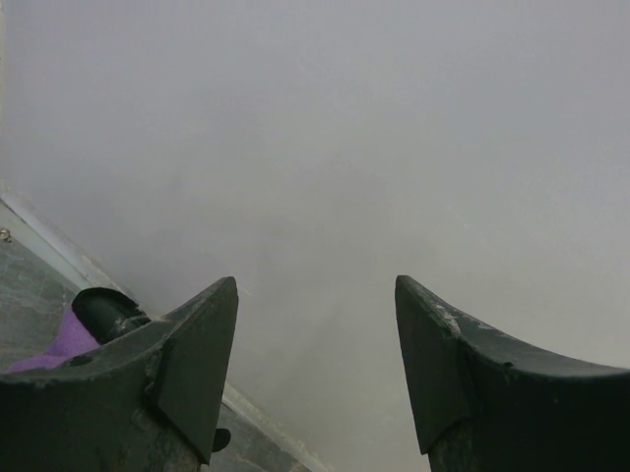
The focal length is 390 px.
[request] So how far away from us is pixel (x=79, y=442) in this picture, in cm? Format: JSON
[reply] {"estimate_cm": 5.6}
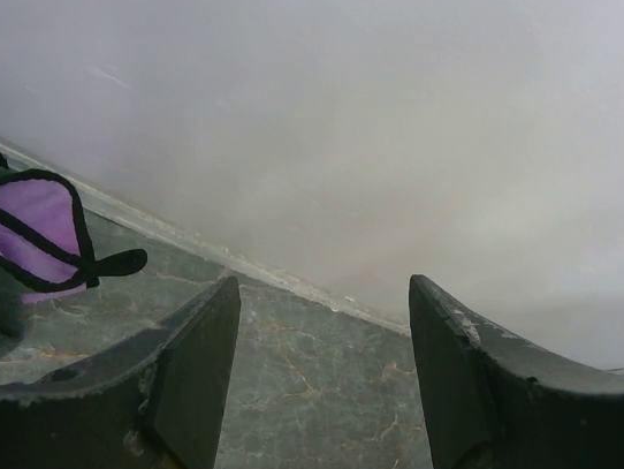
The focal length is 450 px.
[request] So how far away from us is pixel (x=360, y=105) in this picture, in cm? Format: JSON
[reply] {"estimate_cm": 27.5}
